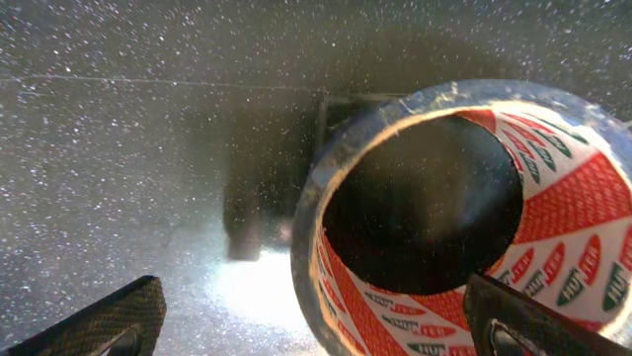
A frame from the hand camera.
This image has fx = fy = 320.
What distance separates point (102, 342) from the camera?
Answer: ~67 mm
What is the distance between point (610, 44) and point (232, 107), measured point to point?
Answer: ~141 mm
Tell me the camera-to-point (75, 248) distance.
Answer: ~140 mm
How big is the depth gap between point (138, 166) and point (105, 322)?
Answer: ~63 mm
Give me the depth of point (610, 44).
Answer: ~117 mm
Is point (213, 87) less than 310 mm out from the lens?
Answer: yes
